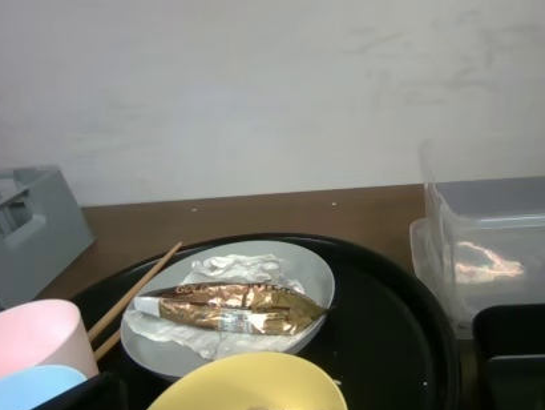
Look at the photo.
[request] Cutting the print down the middle and keeping only the right piece, would you still have most of the small light blue cup at x=27, y=388? Format: JSON
[reply] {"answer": "no"}
[request] If the robot turned its wrist camera as little as possible so that the small pink cup at x=32, y=334 ended up dead centre, would it turn right or left? Format: JSON
[reply] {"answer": "left"}
